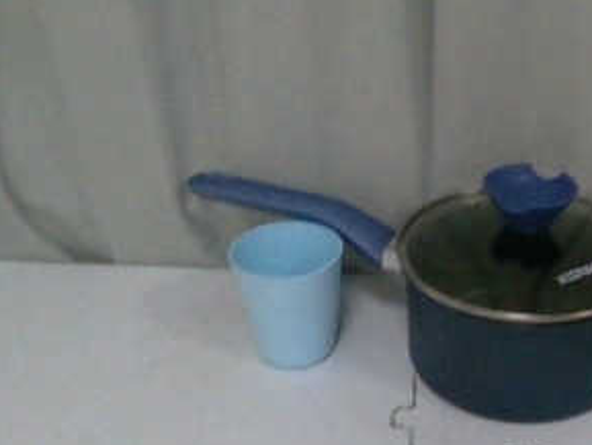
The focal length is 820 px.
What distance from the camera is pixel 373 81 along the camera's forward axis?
1.894ft

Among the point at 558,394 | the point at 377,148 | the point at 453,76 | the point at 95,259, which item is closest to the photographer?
the point at 558,394

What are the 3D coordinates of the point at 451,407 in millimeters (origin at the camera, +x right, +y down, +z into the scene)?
(103, 123, 532)

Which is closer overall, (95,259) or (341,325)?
(341,325)

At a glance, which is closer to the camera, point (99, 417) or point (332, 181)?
point (99, 417)

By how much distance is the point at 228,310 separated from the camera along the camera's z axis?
2.157ft

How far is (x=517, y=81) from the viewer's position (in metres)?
0.551

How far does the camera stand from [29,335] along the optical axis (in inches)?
25.73

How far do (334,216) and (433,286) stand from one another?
0.381ft

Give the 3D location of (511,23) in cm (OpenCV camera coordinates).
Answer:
(14.0, -13.0, 52.9)

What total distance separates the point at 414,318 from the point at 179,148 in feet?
0.747

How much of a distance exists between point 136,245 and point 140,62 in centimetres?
16.4

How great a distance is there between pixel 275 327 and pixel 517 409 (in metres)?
0.170

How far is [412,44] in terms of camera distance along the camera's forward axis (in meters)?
0.560

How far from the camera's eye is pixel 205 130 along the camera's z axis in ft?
2.064

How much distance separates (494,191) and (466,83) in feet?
0.288

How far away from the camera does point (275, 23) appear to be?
1.852ft

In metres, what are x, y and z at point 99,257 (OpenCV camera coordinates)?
(-0.161, 0.030, 0.722)

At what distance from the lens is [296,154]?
619 mm

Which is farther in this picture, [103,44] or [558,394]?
[103,44]

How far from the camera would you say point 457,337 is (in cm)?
48.9

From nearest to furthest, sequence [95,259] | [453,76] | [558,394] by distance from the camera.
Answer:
1. [558,394]
2. [453,76]
3. [95,259]

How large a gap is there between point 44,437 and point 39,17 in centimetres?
28.0
